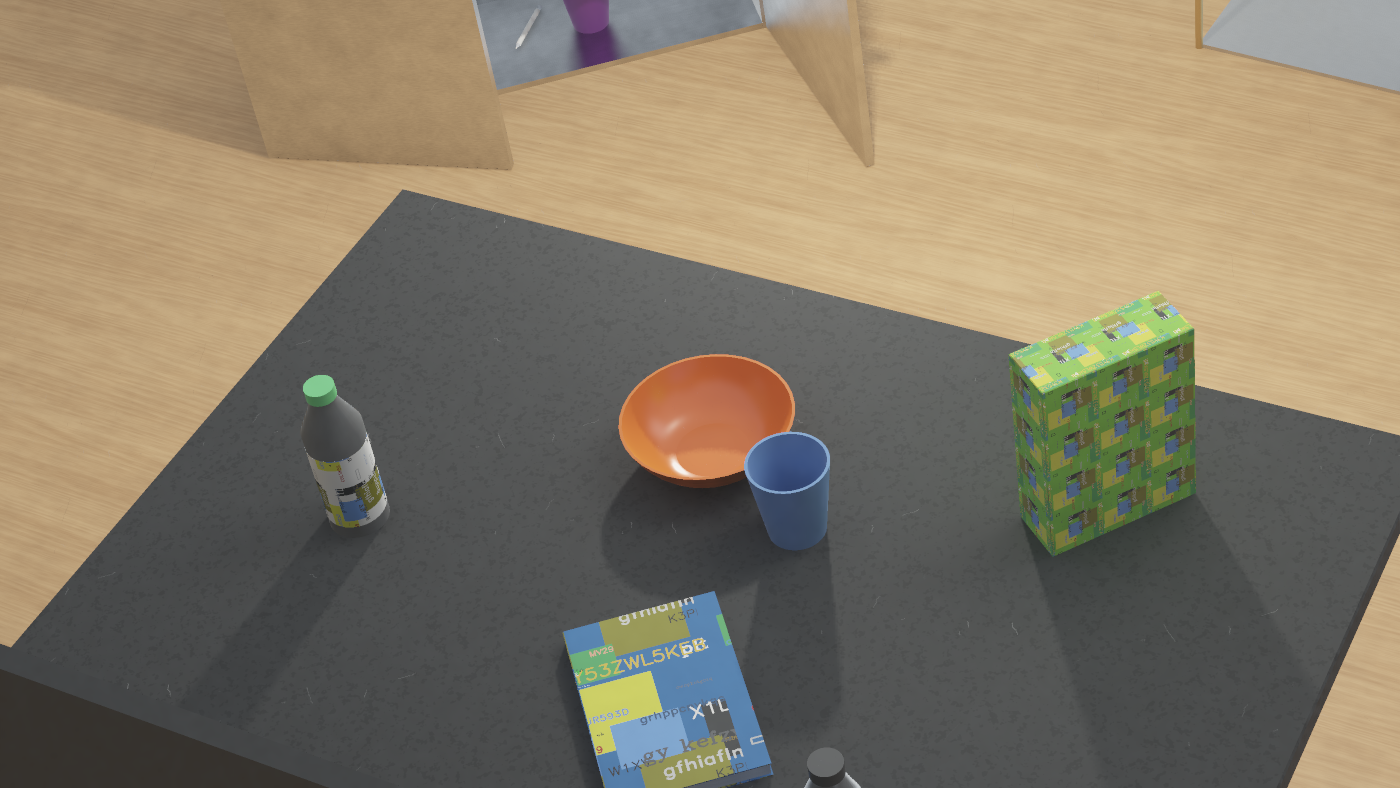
(1) From this vantage point, how far off is the box @ x=1104, y=422? Measure in cm.
Solution: approximately 243 centimeters
(2) Estimate the real-world distance between the point at x=695, y=482 and the bottle @ x=342, y=461. Measure in cm.
Solution: approximately 34 centimeters
(3) what is distance between the box @ x=1104, y=422 and the book @ x=667, y=699
Measure in cm.
Solution: approximately 46 centimeters
